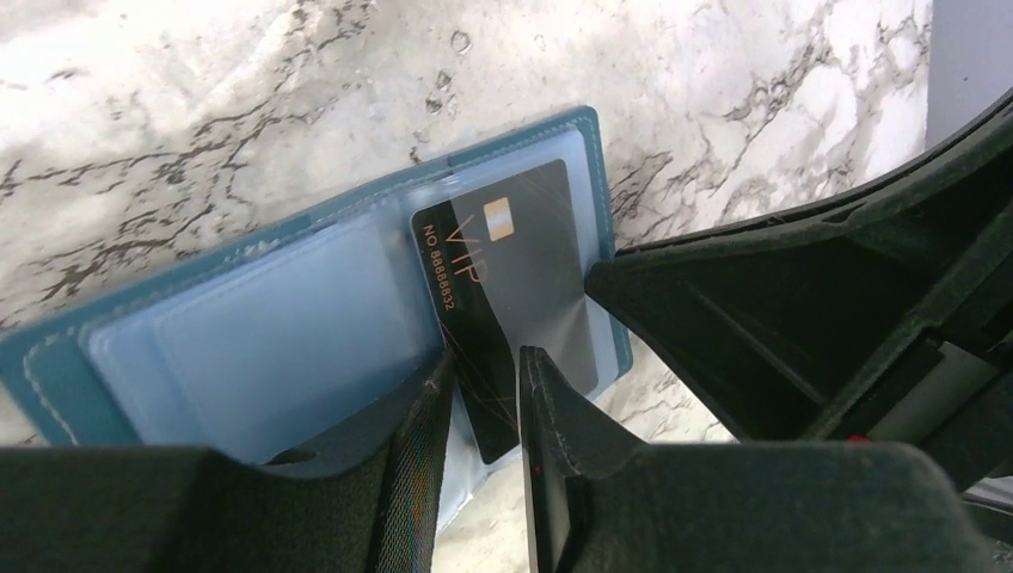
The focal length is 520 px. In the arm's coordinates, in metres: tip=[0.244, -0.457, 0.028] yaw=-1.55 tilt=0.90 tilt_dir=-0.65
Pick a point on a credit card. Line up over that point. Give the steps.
Credit card: pixel (493, 235)
Where the gripper would land: (470, 350)
Error right in the image ≈ 0.009 m
Error up in the image ≈ 0.034 m
Image right, in the arm's axes = (cos(yaw), sin(yaw)) = (cos(-1.55), sin(-1.55)) = (0.021, -1.000)
Image up, in the arm's axes = (-sin(yaw), cos(yaw)) = (1.000, 0.021)
Move = error right × image right + error up × image up = 0.009 × (0.021, -1.000) + 0.034 × (1.000, 0.021) = (0.034, -0.008) m
Target = tip + move = (0.244, -0.457) + (0.034, -0.008) = (0.278, -0.465) m
Distance to move = √(0.034² + (-0.008)²) = 0.035 m
Lined up to begin with (within 0.02 m)? 0.035 ≥ 0.02, so no
